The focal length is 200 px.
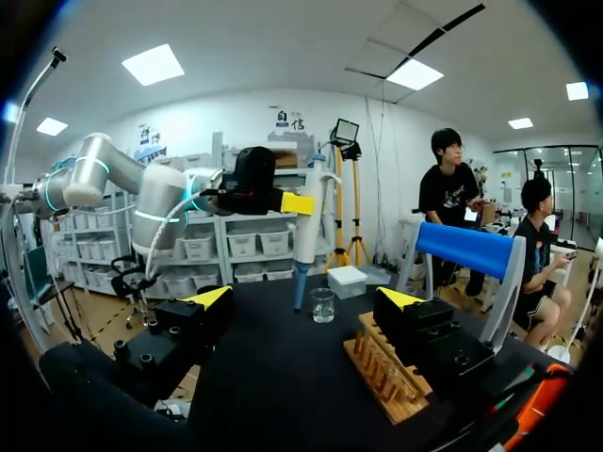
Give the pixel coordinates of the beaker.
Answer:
(322, 305)

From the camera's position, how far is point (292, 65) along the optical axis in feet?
5.861

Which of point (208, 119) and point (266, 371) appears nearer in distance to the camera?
point (266, 371)

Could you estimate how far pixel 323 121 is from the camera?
8.047 feet

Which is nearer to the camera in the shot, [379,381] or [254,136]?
[379,381]

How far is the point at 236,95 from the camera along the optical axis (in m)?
2.176

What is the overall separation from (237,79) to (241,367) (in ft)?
8.886

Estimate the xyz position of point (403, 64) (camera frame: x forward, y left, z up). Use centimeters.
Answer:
(156.6, -114.2, 180.0)

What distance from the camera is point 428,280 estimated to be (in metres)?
0.463

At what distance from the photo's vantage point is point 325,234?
8.149 ft

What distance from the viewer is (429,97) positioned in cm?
227.4

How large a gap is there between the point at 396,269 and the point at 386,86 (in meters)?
2.641

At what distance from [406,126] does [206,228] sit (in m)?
3.313

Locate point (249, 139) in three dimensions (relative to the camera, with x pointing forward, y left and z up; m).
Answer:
(2.270, 0.697, 0.992)

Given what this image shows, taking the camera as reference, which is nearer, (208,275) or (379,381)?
(379,381)

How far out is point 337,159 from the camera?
1.891 metres

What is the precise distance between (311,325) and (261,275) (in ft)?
5.310

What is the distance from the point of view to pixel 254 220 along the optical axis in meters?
2.202
